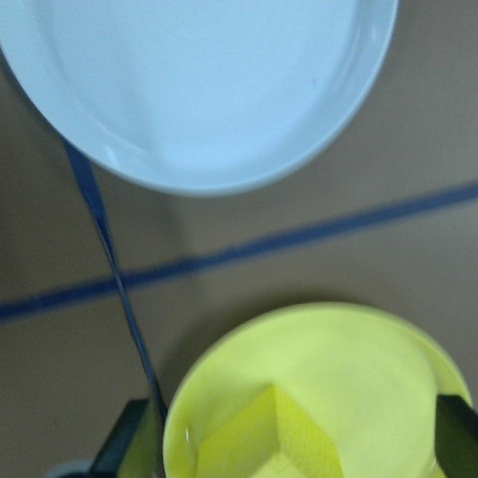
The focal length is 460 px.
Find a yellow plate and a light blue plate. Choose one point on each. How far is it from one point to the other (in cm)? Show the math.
Yellow plate: at (335, 340), depth: about 27.3 cm
Light blue plate: at (196, 81), depth: about 23.5 cm
Difference in the image plane: about 16.0 cm
Depth difference = 27.3 - 23.5 = 3.8 cm
Total distance = sqrt(difference in the image plane^2 + depth difference^2) = sqrt(16.0^2 + 3.8^2) = 16.4 cm
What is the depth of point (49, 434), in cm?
28.9
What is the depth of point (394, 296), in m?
0.270
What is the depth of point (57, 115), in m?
0.227
